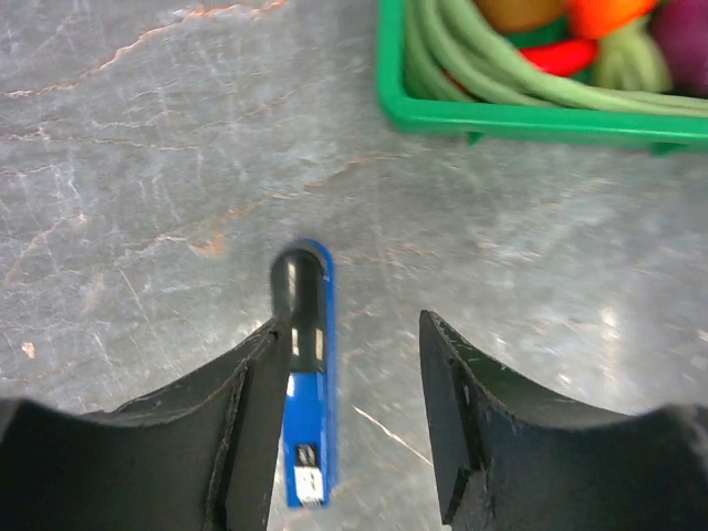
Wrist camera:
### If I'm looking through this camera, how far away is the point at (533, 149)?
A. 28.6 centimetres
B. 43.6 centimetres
A

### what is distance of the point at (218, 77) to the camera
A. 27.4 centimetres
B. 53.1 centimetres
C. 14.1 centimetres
A

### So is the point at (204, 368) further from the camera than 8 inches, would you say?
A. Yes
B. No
B

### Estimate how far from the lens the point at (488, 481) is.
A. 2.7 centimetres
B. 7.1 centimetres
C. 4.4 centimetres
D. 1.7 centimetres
B

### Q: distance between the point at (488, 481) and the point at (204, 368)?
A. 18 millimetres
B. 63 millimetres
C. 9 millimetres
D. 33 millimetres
B

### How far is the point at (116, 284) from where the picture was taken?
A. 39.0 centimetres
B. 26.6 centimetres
B

